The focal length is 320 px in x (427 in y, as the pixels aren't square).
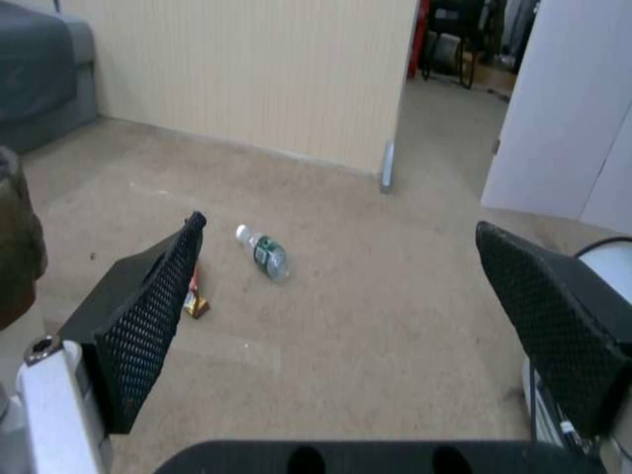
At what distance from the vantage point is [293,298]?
0.744 metres

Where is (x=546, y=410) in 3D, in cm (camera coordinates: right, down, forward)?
(36.3, 20.5, 51.4)

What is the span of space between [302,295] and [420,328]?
0.885 ft

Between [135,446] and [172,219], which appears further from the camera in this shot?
[172,219]

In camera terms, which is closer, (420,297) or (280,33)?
(420,297)

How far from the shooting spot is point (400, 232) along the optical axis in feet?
3.340

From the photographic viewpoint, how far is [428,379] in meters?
0.626

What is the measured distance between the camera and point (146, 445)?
47.6 centimetres

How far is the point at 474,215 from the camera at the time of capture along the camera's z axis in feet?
3.851

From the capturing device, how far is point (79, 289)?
67.7cm

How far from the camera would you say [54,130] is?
3.763 feet

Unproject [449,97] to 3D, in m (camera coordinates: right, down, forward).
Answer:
(1.117, -0.897, 2.749)

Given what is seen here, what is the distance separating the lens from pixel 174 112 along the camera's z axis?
4.377 ft

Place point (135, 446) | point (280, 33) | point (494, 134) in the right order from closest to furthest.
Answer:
point (135, 446) → point (280, 33) → point (494, 134)

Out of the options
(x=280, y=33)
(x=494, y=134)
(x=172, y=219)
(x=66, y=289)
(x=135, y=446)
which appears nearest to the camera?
(x=135, y=446)

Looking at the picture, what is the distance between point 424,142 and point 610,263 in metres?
1.289

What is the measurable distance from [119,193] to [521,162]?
1.356 metres

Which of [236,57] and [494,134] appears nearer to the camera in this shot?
[236,57]

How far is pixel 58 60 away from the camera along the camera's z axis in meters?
1.096

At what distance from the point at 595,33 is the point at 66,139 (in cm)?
181.3

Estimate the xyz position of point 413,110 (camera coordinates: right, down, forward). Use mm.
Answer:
(666, -667, 2250)

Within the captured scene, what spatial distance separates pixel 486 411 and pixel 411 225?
545 mm

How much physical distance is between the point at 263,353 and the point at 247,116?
0.886m
